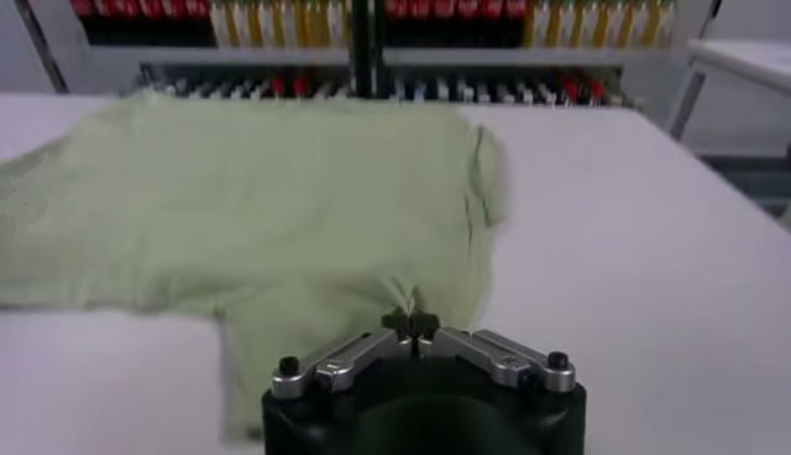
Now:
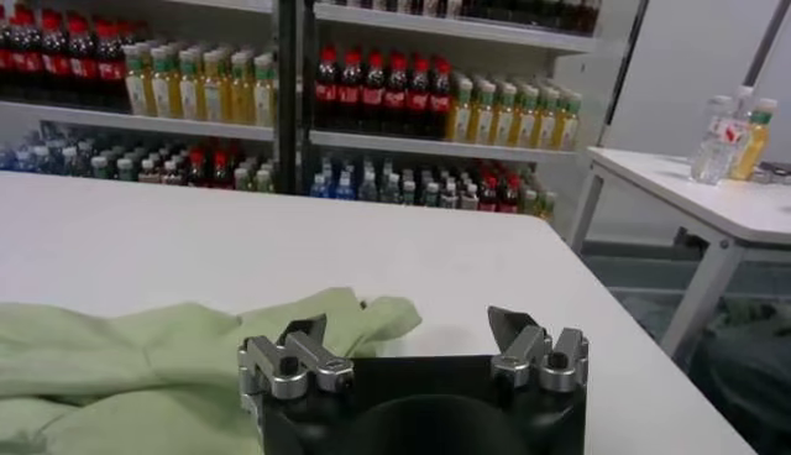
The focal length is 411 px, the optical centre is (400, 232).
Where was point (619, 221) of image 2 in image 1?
[719, 131]
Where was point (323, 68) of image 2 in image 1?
out of view
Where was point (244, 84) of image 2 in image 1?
[316, 6]
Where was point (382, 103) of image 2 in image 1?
[455, 13]
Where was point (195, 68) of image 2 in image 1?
out of view
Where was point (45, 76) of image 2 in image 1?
[141, 18]
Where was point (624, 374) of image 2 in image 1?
[722, 240]
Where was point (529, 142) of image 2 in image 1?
[617, 42]
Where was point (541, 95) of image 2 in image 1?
out of view
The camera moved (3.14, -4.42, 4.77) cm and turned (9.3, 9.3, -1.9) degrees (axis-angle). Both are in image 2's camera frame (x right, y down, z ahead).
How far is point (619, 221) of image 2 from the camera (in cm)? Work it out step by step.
Match in image 1: (719, 131)
Lens distortion: small
With the camera's turn undone = (719, 131) rotated by (-9.3, -9.3, 1.9) degrees = (619, 214)
Parallax in y = 214 - 221 = -7 px, too small to triangulate
Depth ≈ 227.6 cm
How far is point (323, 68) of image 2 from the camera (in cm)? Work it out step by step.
Match in image 1: out of view, so can't triangulate
Depth ≈ 122.4 cm
